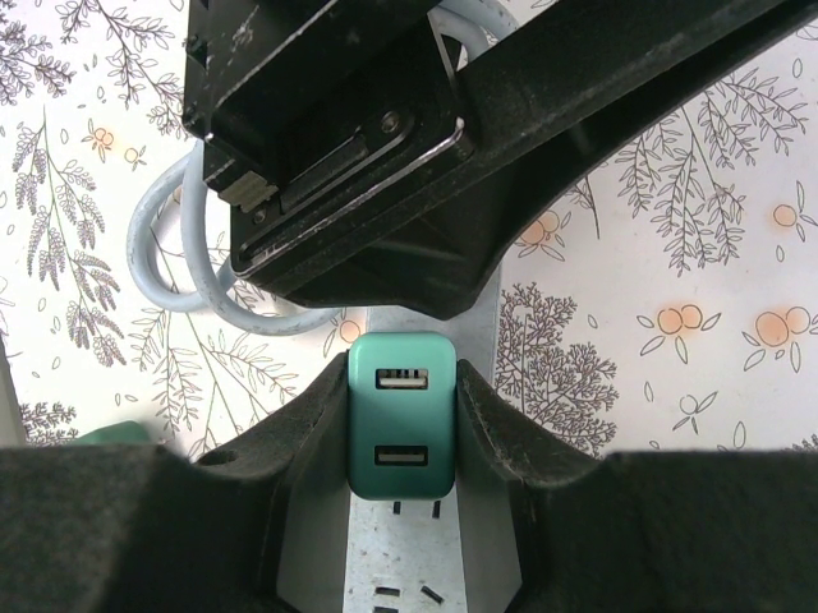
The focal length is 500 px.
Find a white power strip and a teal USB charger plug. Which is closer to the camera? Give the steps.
White power strip: pixel (385, 562), depth ≈ 16.2 cm
Teal USB charger plug: pixel (401, 415), depth ≈ 11.8 cm
Depths: 11.8 < 16.2
Closer: teal USB charger plug
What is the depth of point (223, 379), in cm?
19.7
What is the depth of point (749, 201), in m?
0.189
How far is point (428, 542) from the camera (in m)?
0.161
